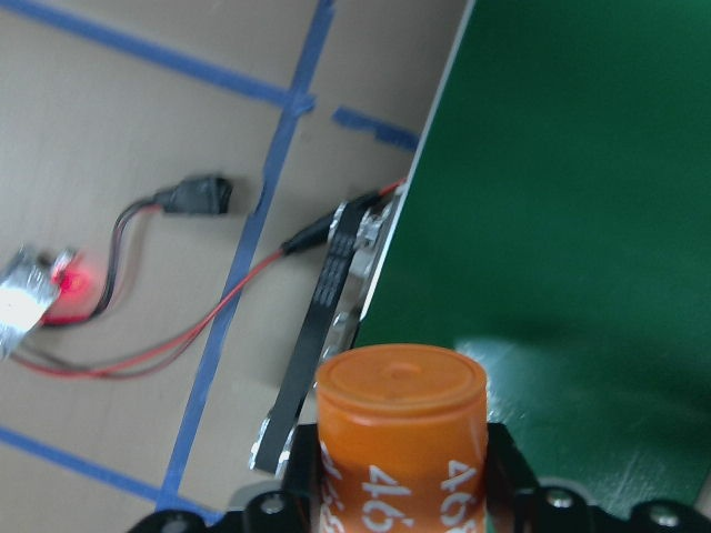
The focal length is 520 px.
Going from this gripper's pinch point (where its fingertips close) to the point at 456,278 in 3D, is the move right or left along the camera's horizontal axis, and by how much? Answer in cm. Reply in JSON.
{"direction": "right", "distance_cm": 2.6}

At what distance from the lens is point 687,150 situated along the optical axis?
19.1cm

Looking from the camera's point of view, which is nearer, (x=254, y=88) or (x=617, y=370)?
(x=617, y=370)

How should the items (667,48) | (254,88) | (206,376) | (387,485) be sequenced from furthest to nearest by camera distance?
(206,376) > (254,88) > (667,48) > (387,485)

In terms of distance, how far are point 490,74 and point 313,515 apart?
0.162 m

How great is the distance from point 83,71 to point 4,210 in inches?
3.64

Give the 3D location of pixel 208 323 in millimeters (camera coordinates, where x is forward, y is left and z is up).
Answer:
(292, 85, -31)

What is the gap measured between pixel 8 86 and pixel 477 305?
11.10 inches

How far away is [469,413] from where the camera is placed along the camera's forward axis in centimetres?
12.9

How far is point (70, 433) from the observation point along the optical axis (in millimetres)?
308

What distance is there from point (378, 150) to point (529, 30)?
0.100 meters

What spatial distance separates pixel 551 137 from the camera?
0.195 m

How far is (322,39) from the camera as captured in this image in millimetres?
268

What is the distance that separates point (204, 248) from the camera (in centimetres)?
28.7

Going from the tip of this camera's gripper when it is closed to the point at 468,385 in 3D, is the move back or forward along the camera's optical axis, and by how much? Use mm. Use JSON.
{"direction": "back", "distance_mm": 25}

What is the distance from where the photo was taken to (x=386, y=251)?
0.205 metres

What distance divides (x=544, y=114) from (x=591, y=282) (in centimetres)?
6.7

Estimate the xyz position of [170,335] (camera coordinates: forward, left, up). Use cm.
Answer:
(29.5, 10.8, -3.9)

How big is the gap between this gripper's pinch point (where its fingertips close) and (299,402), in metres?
0.074

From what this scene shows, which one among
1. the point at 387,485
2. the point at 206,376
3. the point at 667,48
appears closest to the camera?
the point at 387,485

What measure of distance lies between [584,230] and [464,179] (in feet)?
0.163

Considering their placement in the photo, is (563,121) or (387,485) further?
(563,121)

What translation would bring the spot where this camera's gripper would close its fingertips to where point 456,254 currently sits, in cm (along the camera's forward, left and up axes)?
(4.2, -2.6, 6.3)

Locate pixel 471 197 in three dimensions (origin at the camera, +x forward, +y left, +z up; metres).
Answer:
(0.200, -0.044, 0.028)

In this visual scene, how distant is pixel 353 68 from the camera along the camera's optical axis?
0.268 meters

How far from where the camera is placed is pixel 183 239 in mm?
288

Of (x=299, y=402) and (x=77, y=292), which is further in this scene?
(x=77, y=292)
